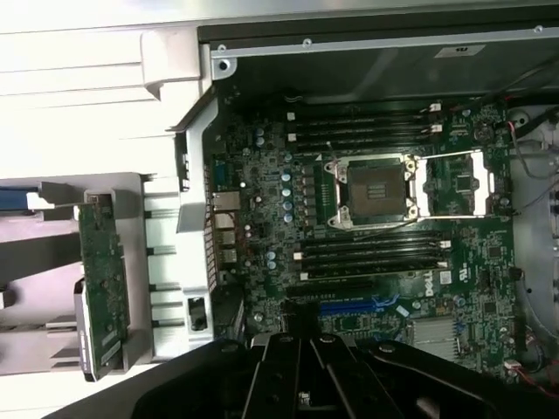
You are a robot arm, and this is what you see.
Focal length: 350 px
Prompt: camera to the spot at pixel [456, 180] distance pls
Response: 13.9 inches

Prompt: From where this photo was taken, how far away is the spot at pixel [175, 388]?
Response: 3.4 inches

Prompt: Can you measure the spot at pixel [282, 13] to the spot at pixel [456, 180]?
Response: 10.0 inches

